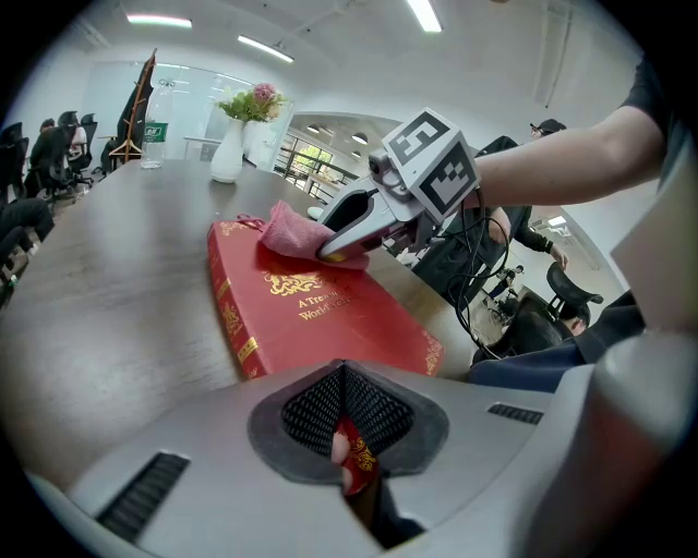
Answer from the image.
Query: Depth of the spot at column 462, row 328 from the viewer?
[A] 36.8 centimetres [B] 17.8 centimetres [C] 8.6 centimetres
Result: [A]
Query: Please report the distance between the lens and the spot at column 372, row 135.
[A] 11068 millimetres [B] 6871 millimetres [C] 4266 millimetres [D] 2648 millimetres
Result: [C]
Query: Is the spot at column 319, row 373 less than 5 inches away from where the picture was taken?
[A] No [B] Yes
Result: [B]
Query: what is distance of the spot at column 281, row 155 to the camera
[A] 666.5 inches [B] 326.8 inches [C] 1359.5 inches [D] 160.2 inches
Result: [D]
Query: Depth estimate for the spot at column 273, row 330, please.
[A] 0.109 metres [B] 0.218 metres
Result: [A]
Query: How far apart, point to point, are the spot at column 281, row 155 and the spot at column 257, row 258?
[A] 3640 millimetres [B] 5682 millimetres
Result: [B]
